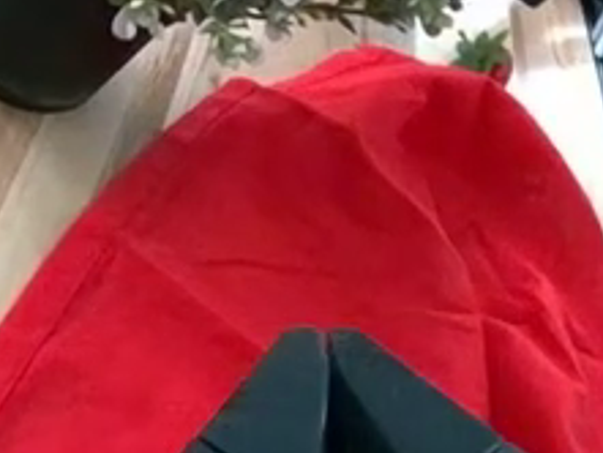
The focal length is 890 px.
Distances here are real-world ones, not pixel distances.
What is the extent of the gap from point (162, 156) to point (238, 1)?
13.3cm

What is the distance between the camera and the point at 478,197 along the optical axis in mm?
441

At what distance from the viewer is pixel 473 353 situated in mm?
371

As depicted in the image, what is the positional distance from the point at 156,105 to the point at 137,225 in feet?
0.23

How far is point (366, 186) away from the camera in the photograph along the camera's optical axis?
37.1cm

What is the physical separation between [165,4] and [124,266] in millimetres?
114

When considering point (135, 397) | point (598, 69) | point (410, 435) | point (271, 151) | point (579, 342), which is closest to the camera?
point (410, 435)

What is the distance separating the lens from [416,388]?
87 millimetres

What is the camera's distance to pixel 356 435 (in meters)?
0.08

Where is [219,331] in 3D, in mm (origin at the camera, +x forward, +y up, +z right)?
(309, -37, -29)

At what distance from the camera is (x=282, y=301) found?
13.17 inches

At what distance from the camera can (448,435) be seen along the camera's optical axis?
0.252 feet

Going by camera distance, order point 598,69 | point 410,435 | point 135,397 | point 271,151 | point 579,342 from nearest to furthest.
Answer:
point 410,435 < point 135,397 < point 271,151 < point 579,342 < point 598,69

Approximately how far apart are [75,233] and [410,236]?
0.15 metres

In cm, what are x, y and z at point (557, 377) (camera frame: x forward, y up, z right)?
(38.8, -6.5, 11.0)

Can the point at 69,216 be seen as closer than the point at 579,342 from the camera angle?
Yes

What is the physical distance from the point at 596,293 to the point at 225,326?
24.3 centimetres

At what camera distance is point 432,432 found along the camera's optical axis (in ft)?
0.25

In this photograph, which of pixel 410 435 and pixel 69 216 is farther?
pixel 69 216

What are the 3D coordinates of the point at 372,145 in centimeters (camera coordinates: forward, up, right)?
(37.7, 3.4, 2.9)

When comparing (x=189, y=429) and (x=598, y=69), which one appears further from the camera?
(x=598, y=69)

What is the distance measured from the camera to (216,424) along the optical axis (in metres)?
0.08

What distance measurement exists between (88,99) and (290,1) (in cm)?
14.2
